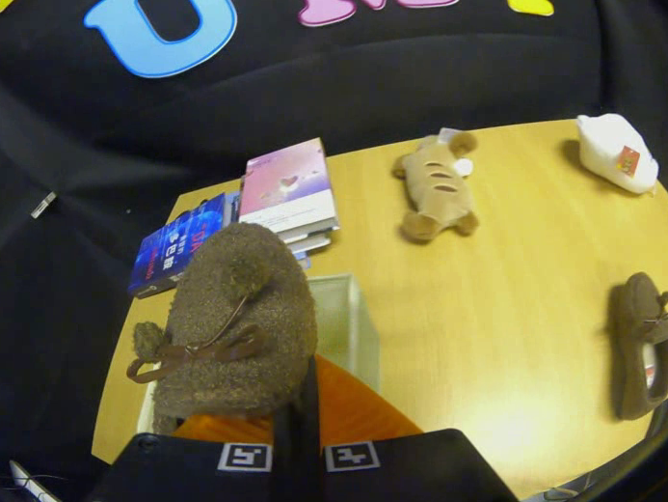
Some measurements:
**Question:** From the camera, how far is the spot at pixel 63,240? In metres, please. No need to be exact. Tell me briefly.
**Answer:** In camera coordinates, the spot at pixel 63,240 has a depth of 0.65 metres.

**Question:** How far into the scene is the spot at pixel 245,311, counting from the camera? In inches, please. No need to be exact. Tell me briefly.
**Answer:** The distance between the lens and the spot at pixel 245,311 is 5 inches.

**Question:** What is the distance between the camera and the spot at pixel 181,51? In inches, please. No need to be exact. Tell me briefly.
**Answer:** The camera sees the spot at pixel 181,51 at a depth of 19 inches.

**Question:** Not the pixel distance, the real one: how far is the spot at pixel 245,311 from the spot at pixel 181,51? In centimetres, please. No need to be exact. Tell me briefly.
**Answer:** The distance from the spot at pixel 245,311 to the spot at pixel 181,51 is 67 centimetres.

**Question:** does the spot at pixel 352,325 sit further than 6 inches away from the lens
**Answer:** Yes.

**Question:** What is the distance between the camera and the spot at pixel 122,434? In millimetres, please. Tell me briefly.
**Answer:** The spot at pixel 122,434 has a depth from the camera of 381 millimetres.

